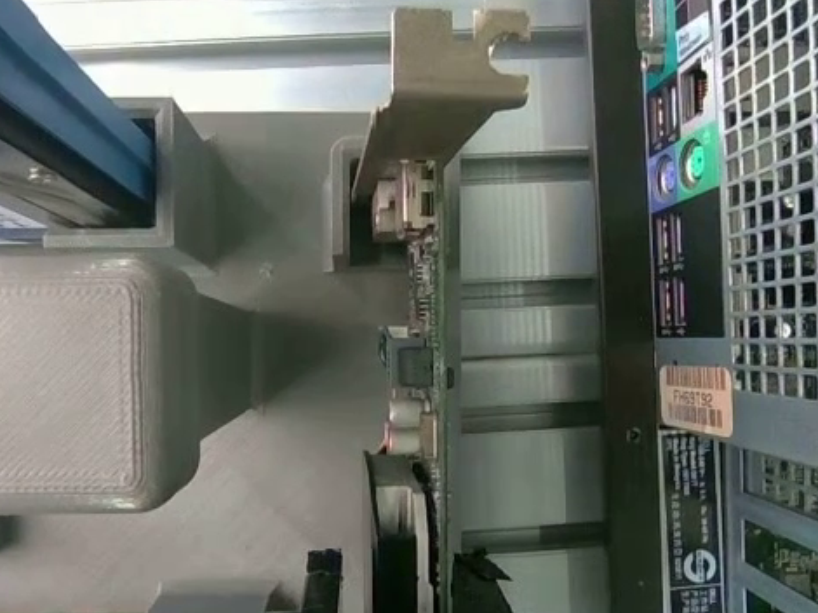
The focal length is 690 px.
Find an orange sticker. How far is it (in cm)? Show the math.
Location: (697, 399)
Edges: (696, 366), (696, 432)
Size in the image = 432 − 366 = 66 px
Actual size ≈ 1.8 cm
Depth = focal length × actual size / size in the image = 690 × 1.8 / 66 = 18.8 cm
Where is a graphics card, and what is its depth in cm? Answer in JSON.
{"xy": [425, 370], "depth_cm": 14.5}
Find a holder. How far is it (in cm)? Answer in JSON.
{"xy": [33, 380], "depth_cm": 7.2}
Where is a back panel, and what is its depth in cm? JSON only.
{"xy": [789, 195], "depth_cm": 14.1}
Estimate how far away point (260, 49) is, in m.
0.217
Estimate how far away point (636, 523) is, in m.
0.207
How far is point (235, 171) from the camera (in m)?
0.212
